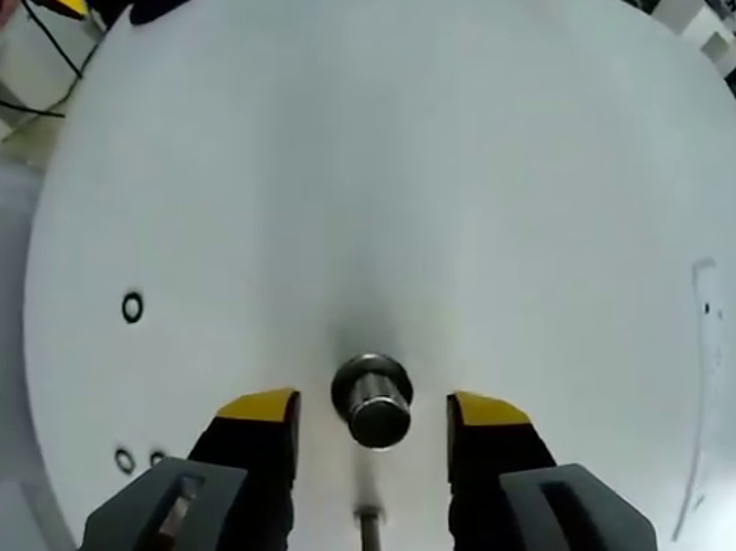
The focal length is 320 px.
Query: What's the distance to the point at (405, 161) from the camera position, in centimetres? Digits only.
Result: 17.2
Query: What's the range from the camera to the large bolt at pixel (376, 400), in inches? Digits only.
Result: 3.4
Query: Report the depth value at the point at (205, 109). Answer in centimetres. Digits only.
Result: 18.0
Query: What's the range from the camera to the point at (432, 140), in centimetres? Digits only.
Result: 17.5
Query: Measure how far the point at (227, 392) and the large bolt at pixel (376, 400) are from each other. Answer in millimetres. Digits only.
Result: 100
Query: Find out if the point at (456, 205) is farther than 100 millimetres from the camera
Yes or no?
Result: Yes
